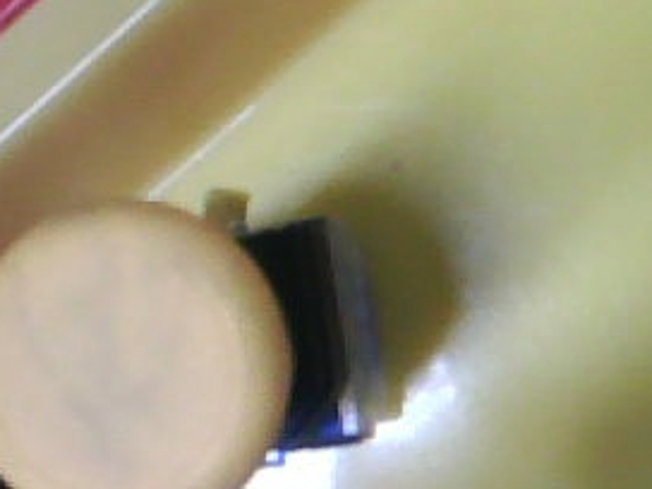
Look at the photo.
Prompt: the depth at pixel (538, 51), in mm? Roughly is fine.
Response: 209 millimetres

Prompt: Would you say pixel (128, 68) lies more than 110 millimetres from where the camera is?
Response: Yes

Prompt: Assess if pixel (554, 403) is at a larger distance from the camera than pixel (20, 478).
Response: Yes

Prompt: Which is the closer of the two, pixel (8, 406) or pixel (216, 216)?
Response: Pixel (8, 406)

Prompt: the depth at pixel (360, 243), in mm? Roughly is fine.
Response: 215 millimetres

Prompt: How far is pixel (554, 403) from pixel (216, 216), in mm? Roughly is fine.
Response: 69 millimetres

Prompt: Tell me how far it is between pixel (8, 406) and pixel (538, 51). Use mm. Roughly is fine.
Response: 112 millimetres

